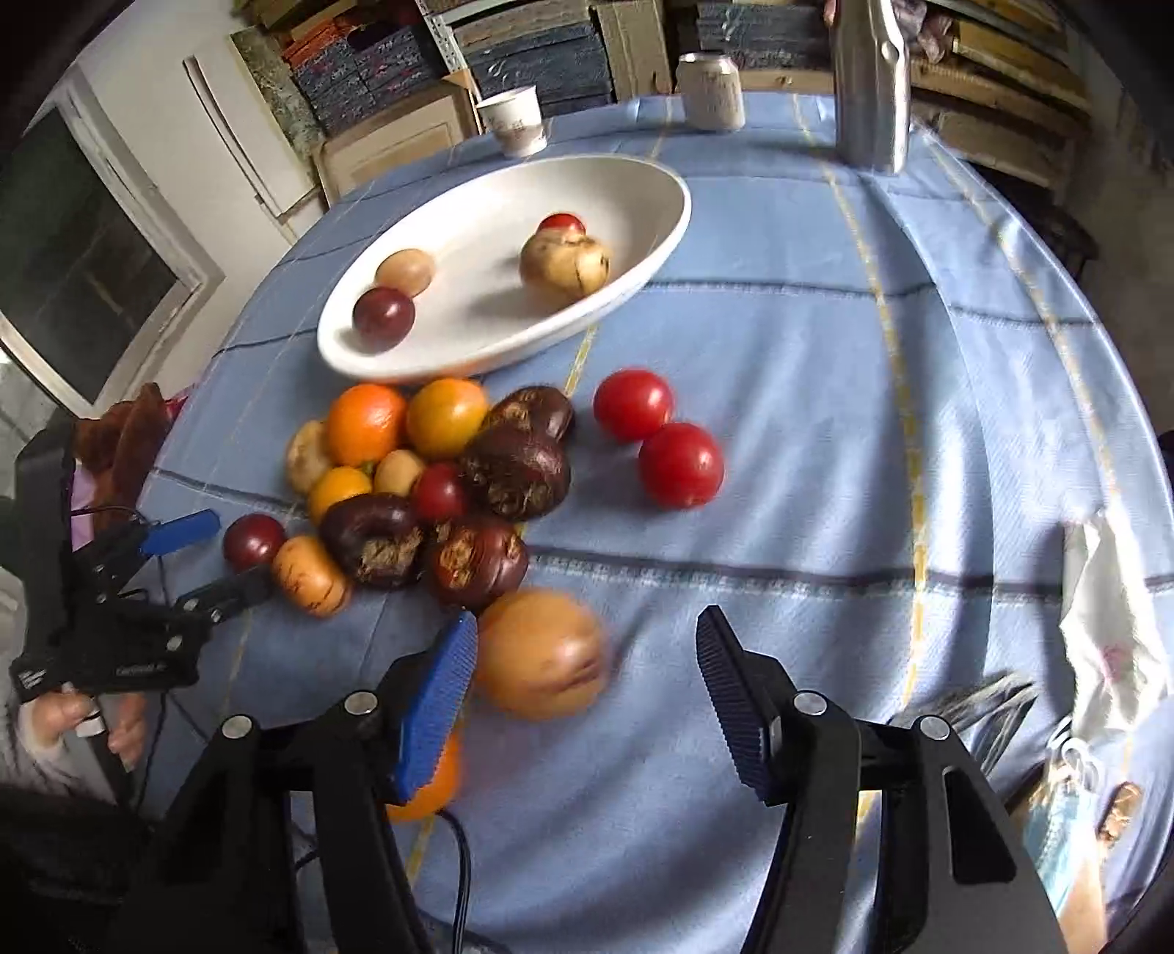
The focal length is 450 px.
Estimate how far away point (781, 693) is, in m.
0.071
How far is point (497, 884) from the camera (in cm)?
11.7
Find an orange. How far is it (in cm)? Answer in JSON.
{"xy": [365, 422], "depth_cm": 19.0}
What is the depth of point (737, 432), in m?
0.178
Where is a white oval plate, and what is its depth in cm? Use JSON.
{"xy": [478, 319], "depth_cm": 24.6}
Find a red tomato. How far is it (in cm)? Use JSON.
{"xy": [682, 468], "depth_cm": 15.1}
